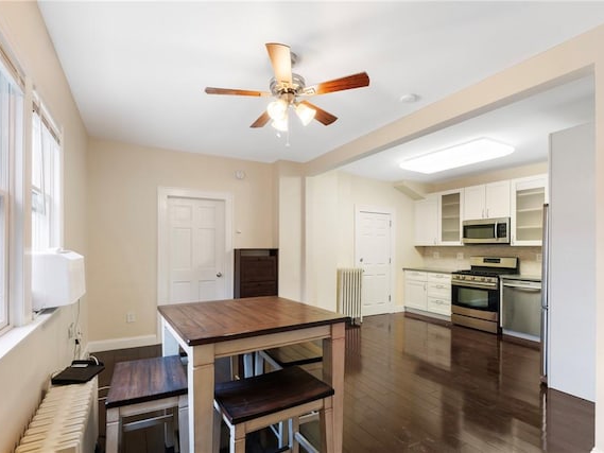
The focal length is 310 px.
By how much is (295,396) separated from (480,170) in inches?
197

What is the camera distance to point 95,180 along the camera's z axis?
373 centimetres

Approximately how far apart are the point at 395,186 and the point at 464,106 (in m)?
3.61

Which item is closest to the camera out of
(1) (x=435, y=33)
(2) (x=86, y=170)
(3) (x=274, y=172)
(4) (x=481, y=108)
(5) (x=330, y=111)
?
(1) (x=435, y=33)

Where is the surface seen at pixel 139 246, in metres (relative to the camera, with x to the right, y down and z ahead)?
(-2.08, 0.26, 3.95)

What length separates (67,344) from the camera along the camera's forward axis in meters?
2.31

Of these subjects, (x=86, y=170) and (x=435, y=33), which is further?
(x=86, y=170)

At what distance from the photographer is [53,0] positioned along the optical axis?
1.62 metres

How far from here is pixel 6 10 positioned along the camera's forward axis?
4.14 ft

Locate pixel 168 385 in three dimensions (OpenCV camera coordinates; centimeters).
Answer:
(-69, 83, 160)

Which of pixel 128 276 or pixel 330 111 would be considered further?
pixel 128 276

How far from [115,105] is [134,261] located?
6.35 ft

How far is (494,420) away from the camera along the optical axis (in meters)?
2.38

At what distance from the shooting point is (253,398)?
58.7 inches

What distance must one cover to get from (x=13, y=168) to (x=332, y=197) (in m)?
4.20

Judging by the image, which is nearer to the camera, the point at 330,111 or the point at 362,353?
the point at 330,111

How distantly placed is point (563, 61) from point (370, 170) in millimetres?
3323

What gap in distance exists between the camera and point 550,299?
300cm

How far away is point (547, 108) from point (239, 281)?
380cm

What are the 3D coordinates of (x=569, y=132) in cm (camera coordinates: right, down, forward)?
(241, -85, 292)

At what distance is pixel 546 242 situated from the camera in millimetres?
3142

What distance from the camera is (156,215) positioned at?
160 inches

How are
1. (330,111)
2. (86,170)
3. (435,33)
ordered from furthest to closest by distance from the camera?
1. (86,170)
2. (330,111)
3. (435,33)
